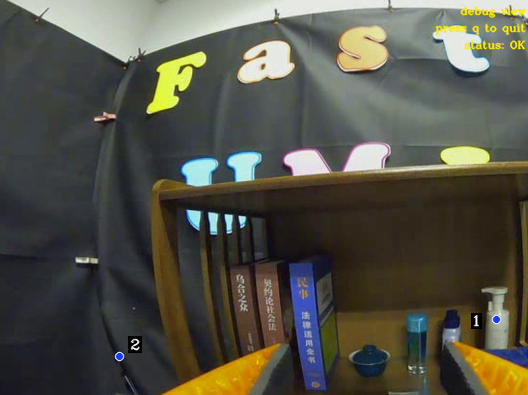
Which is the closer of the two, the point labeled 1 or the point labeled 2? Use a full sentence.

Comparing how far the point labeled 1 and the point labeled 2 are from the camera, the nearer is the point labeled 1.

